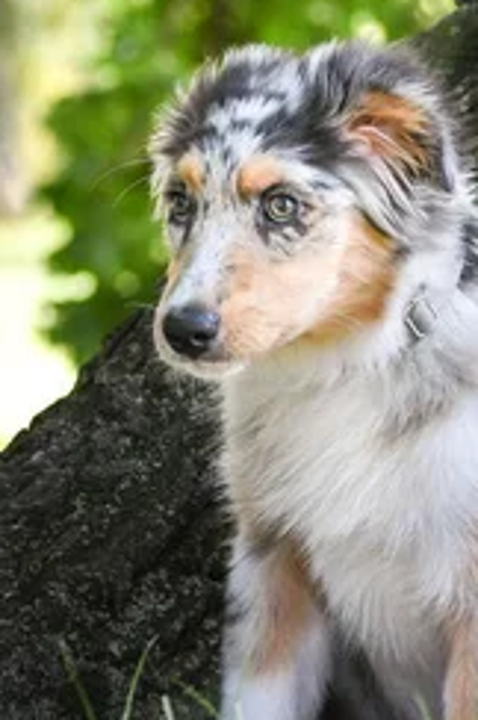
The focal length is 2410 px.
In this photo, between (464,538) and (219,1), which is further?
(219,1)

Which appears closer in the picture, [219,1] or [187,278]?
[187,278]

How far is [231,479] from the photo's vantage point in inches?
165

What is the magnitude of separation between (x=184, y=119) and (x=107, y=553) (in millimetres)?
845

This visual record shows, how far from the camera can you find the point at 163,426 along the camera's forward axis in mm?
4612

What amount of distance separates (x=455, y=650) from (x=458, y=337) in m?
0.50

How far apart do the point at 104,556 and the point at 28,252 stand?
22767 mm

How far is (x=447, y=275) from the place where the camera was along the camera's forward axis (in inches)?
156

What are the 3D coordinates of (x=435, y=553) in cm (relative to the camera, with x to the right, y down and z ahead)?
(31, 31, 386)

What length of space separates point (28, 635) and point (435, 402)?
91 cm

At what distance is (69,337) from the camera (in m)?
9.12

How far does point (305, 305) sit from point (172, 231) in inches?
12.3

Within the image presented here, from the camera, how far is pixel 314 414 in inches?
157

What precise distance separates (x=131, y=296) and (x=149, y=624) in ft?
15.3

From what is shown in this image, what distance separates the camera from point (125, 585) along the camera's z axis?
444 cm

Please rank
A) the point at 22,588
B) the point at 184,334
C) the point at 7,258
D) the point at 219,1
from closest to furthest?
1. the point at 184,334
2. the point at 22,588
3. the point at 219,1
4. the point at 7,258

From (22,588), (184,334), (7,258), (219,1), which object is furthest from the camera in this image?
(7,258)

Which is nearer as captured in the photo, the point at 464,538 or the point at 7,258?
the point at 464,538

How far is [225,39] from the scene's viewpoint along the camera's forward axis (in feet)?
31.4

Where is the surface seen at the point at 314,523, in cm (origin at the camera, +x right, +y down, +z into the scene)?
(12, 27, 399)

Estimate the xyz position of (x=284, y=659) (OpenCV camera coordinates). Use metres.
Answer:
(0.08, 0.51, 4.14)

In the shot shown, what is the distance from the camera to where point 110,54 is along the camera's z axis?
9.19 m

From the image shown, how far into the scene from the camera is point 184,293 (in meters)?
3.71
